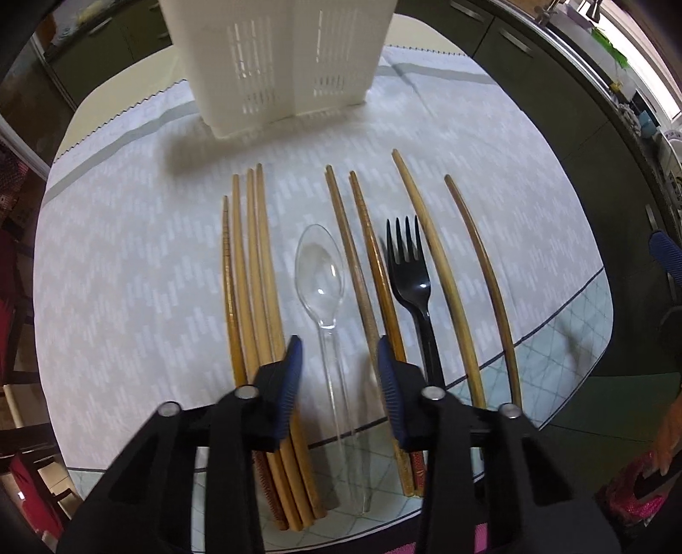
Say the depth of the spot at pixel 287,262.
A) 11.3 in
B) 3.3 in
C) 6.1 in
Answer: C
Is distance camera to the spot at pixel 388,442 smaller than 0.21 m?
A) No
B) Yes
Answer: B
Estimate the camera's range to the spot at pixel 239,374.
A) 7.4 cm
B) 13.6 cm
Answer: B
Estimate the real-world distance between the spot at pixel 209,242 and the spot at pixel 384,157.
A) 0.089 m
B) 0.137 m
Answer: B
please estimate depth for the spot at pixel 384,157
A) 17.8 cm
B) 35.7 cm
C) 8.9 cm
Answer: A
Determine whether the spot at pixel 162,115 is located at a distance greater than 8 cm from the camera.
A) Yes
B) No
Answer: A
